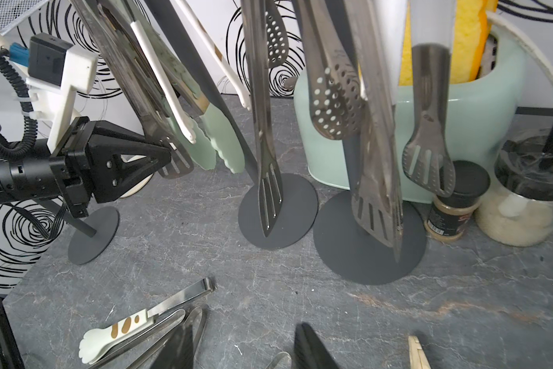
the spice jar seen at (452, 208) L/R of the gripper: Right
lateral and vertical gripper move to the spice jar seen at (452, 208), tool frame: Right 21 cm, down 5 cm
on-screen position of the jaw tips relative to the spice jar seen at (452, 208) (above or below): Below
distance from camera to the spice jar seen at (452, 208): 27 cm
